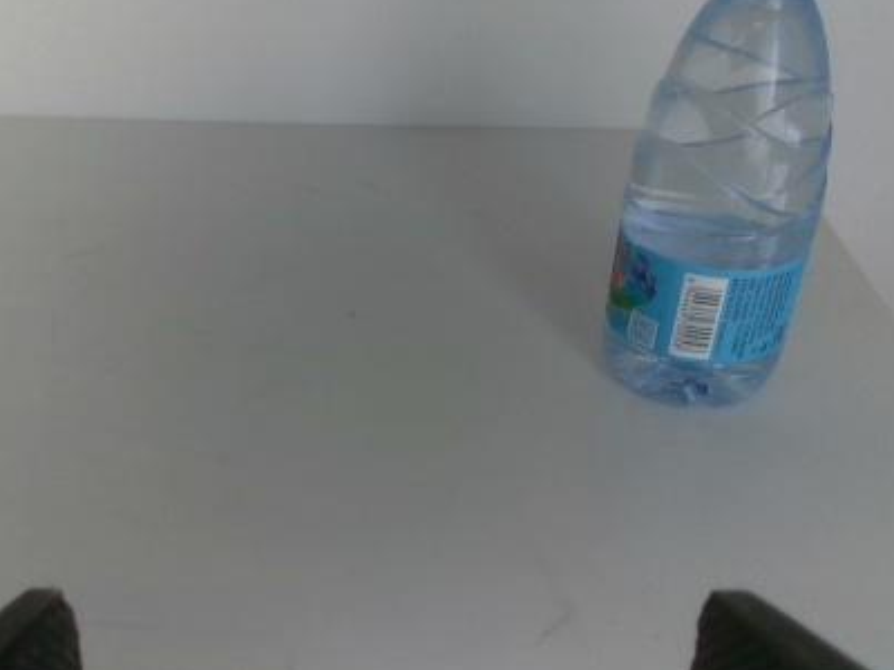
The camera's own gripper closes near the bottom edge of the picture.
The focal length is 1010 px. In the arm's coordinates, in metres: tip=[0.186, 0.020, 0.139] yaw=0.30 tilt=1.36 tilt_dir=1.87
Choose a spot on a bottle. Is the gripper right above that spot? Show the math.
Bottle: at (731, 150)
Where the gripper would land: below the image
Offset right in the image: about 0.119 m
Offset up in the image: about 0.232 m
Image right, in the arm's axes = (cos(yaw), sin(yaw)) = (cos(0.30), sin(0.30)) = (0.955, 0.296)
Image up, in the arm's axes = (-sin(yaw), cos(yaw)) = (-0.296, 0.955)
Move = offset right * image right + offset up * image up = 0.119 * (0.955, 0.296) + 0.232 * (-0.296, 0.955) = (0.045, 0.257) m
Goal = tip + move = (0.186, 0.020) + (0.045, 0.257) = (0.231, 0.277) m
Distance to move = sqrt(0.045^2 + 0.257^2) = 0.261 m
Lined up (within 0.02 m)? 0.261 >= 0.02, so no
